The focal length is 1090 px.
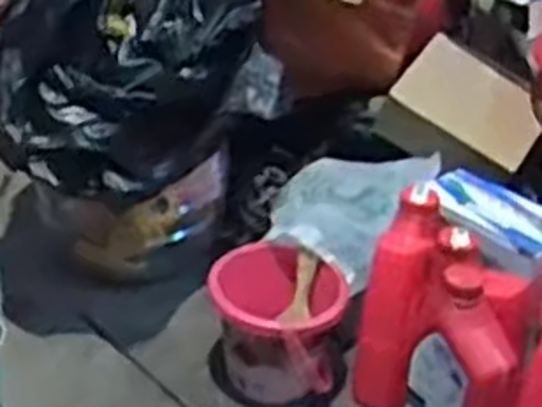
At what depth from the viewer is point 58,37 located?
1.220 meters

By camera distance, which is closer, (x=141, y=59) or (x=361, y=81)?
(x=141, y=59)

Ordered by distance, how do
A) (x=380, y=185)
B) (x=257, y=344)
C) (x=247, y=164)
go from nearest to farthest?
(x=257, y=344) < (x=380, y=185) < (x=247, y=164)

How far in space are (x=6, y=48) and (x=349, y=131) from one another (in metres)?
0.507

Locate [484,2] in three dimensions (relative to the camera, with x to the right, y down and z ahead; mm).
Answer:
(288, -272, 1494)

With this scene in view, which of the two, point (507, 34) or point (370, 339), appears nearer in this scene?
point (370, 339)

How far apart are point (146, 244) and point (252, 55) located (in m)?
0.298

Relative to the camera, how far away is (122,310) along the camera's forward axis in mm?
1446

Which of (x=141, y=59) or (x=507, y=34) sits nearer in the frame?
(x=141, y=59)

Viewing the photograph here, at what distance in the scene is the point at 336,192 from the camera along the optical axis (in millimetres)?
1358

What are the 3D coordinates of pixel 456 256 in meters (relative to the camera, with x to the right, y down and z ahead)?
(0.194, 0.055, 1.169)

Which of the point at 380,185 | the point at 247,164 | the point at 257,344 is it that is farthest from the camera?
the point at 247,164

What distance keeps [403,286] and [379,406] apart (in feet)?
0.468

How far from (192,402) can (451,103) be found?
496mm

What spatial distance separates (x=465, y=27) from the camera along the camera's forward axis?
5.052ft

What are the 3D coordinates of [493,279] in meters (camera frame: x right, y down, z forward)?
(0.233, 0.079, 1.180)

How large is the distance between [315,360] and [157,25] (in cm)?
42.1

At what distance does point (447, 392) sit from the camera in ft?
3.732

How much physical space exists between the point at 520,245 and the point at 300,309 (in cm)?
26.2

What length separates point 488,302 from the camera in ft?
3.792

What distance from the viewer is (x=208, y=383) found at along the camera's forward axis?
1302 millimetres

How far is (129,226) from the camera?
143.6 centimetres

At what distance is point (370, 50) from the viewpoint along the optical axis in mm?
1413
